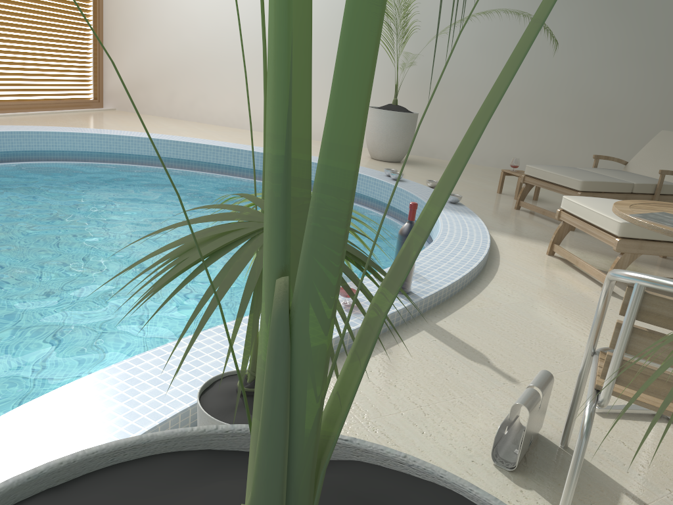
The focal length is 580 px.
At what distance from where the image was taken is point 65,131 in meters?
6.23

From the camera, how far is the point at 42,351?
253 centimetres

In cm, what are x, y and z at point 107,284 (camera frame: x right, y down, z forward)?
(-130, 18, 331)

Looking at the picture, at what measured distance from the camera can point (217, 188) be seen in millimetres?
6012

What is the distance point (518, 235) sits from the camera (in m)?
4.54

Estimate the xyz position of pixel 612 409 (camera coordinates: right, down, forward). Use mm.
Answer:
(986, 562, 2080)

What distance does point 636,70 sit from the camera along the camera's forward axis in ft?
24.6

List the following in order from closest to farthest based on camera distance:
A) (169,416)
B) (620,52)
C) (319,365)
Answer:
(319,365), (169,416), (620,52)

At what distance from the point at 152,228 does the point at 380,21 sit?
4.44m

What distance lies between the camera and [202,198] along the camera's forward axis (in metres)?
5.53

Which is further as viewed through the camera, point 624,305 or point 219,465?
point 624,305

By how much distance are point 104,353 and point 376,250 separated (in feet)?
8.07

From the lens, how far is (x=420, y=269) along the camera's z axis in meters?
3.15

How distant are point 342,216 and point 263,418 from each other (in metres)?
0.12

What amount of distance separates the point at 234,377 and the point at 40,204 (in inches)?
156

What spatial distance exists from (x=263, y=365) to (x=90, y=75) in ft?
33.8

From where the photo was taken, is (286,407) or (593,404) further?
(593,404)

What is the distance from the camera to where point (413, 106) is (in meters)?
8.29

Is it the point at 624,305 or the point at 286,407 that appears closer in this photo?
the point at 286,407

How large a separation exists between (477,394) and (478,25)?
270 inches

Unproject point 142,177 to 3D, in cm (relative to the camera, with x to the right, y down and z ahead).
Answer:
(-202, -78, 606)

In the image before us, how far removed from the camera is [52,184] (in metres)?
5.35

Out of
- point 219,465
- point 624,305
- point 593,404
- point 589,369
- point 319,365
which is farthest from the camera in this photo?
point 589,369
